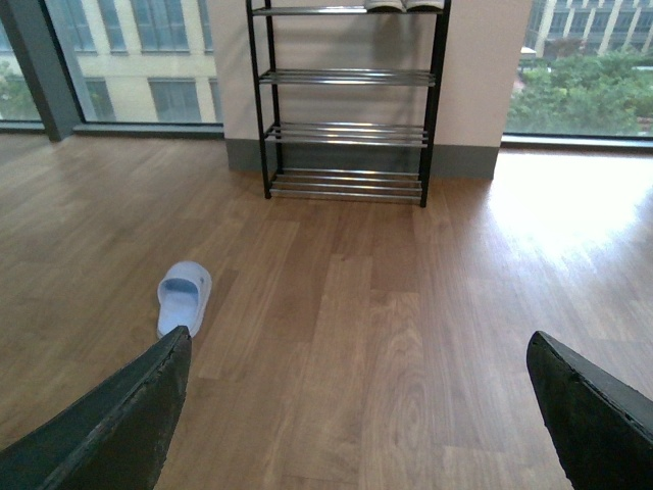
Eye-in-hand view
What's the range from the camera to the point at (63, 437)? Measure in centimetres.
=> 6.4
The point at (43, 453) is it farther from camera than the point at (85, 182)? (yes/no)
=> No.
What's the camera's distance to the point at (221, 101)? Measure in centimetres.
=> 137.6
How much is the distance from the point at (47, 162) to the point at (565, 324)? Measure in centimetres.
=> 177.2
